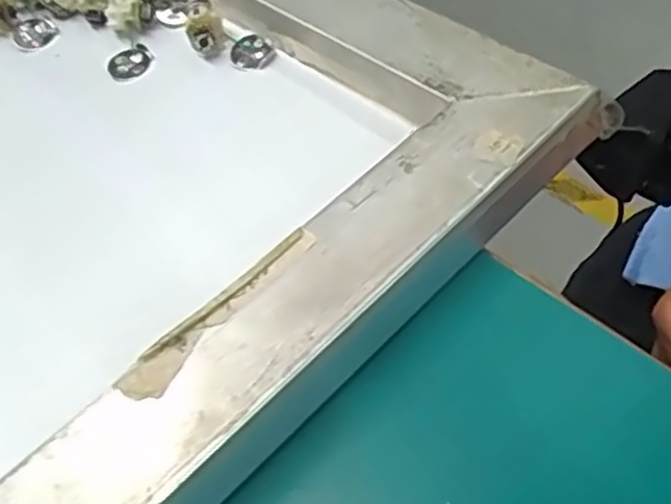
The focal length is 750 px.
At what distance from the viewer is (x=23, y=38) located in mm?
294

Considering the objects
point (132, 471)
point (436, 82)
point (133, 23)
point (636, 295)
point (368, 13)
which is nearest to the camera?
point (132, 471)

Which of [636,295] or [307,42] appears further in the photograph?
[636,295]

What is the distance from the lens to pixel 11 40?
0.966 feet

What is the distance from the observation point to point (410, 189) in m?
0.188

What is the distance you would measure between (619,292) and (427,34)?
0.197 metres

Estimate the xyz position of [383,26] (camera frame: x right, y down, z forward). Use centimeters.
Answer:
(1.5, -7.0, 22.9)

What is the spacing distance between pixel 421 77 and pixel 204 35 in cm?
8.7

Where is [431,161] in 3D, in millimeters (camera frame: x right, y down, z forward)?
(25, -23, 191)

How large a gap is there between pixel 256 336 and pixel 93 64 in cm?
14.9

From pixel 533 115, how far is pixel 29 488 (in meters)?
0.145

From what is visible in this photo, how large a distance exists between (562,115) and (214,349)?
10.6 centimetres

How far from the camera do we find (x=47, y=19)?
0.295m

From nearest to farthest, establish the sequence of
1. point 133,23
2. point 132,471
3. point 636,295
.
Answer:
1. point 132,471
2. point 133,23
3. point 636,295

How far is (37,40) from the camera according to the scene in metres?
0.293

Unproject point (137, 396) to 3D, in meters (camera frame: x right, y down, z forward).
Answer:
(-0.042, 0.030, 0.167)

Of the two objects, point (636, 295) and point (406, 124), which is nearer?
point (406, 124)

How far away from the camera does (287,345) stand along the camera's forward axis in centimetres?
16.7

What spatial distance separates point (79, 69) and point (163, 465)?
168 mm

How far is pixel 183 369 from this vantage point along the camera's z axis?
0.169m

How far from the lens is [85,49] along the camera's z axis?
282mm

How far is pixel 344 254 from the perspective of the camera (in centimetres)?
17.9
